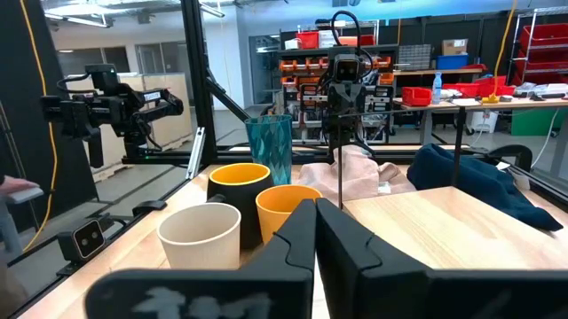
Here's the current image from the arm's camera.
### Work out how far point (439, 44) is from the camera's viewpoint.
3.67 m

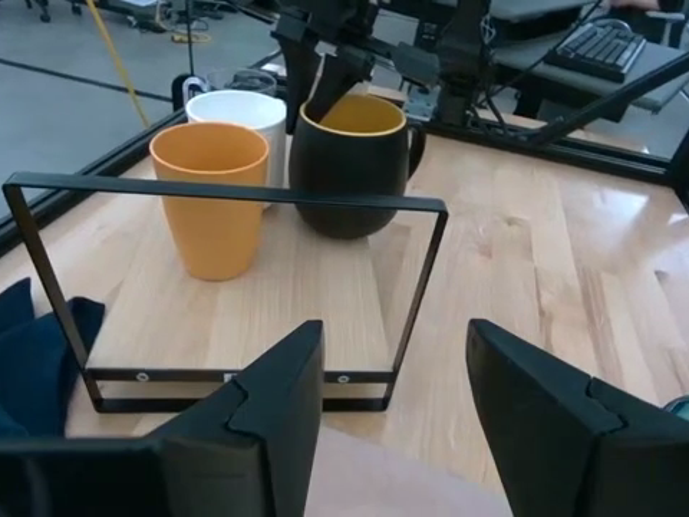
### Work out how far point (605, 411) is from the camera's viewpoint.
0.06 m

